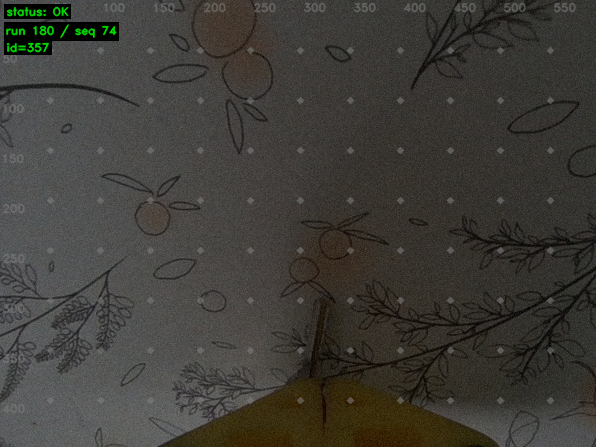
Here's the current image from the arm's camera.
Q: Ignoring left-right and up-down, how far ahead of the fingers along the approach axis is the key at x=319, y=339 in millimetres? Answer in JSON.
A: {"answer_mm": 7}
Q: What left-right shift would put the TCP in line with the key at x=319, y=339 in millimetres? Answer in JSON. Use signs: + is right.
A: {"right_mm": -1}
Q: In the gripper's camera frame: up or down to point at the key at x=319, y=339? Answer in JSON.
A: {"answer": "up"}
